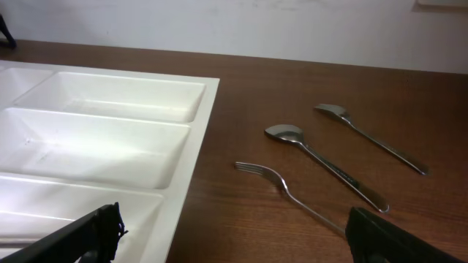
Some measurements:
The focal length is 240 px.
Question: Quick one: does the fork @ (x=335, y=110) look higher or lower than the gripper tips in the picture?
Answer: The fork @ (x=335, y=110) is higher in the picture.

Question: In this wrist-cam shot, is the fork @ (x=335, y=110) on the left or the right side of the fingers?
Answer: Right.

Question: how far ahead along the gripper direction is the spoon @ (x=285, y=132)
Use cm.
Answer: Something like 25.0 cm.

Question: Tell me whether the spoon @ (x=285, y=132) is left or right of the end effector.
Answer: It's right for the spoon @ (x=285, y=132).

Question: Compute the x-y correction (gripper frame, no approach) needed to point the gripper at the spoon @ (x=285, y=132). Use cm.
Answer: The gripper should go 7.8 cm to the right and 7.9 cm down.

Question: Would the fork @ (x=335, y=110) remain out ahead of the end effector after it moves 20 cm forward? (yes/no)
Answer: Yes.

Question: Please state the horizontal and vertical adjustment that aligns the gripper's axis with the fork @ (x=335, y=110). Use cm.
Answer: The in-plane displacement from the gripper axis to the fork @ (x=335, y=110) amounts to 17.4 cm to the right and 6.5 cm down.

